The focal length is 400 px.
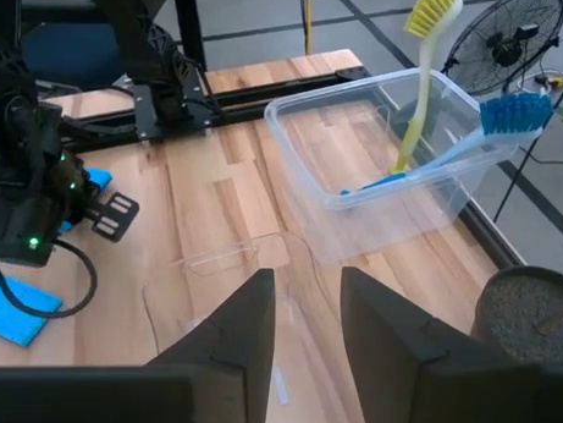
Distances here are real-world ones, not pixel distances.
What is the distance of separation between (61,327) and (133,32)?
388 millimetres

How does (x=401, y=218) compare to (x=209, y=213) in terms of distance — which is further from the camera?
(x=209, y=213)

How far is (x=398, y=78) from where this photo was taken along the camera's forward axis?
541 millimetres

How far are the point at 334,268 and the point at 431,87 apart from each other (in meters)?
0.282

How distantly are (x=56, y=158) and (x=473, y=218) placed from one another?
20.06 inches

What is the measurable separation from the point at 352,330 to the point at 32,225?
33.6 cm

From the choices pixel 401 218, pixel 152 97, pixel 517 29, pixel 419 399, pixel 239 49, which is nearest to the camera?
pixel 419 399

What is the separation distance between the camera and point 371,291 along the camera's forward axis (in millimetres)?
88

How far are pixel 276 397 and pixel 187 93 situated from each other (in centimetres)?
50.5

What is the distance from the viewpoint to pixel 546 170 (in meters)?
1.822

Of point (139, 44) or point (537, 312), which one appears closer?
point (537, 312)

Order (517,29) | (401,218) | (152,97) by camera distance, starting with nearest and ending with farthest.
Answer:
(401,218) < (152,97) < (517,29)

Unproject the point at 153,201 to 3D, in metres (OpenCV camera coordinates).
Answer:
(-0.191, -0.015, 0.584)

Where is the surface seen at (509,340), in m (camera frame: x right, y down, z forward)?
(0.208, 0.117, 0.359)

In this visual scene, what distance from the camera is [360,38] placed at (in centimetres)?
264.4

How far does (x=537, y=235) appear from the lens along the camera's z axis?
159.2cm

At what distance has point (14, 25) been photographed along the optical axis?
31.4cm

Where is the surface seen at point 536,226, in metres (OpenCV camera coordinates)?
(1.039, 0.062, 1.619)

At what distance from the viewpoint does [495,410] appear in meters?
0.045

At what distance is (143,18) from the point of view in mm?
525

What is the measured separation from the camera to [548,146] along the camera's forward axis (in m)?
1.932

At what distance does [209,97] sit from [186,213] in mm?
244

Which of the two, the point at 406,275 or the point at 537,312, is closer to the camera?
the point at 537,312
